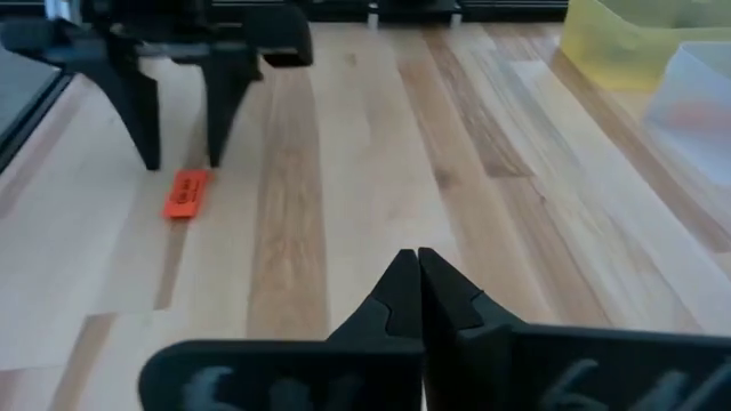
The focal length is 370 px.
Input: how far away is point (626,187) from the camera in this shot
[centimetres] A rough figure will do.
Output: Approximately 30 centimetres
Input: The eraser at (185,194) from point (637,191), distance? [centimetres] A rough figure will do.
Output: Approximately 35 centimetres
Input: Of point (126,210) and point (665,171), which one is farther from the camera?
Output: Point (665,171)
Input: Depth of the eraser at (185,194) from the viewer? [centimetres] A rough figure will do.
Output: Approximately 26 centimetres
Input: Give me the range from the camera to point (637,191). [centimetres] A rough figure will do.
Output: Approximately 29 centimetres
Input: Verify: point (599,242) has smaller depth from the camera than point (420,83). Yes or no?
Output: Yes
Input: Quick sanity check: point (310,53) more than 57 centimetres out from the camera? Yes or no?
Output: No
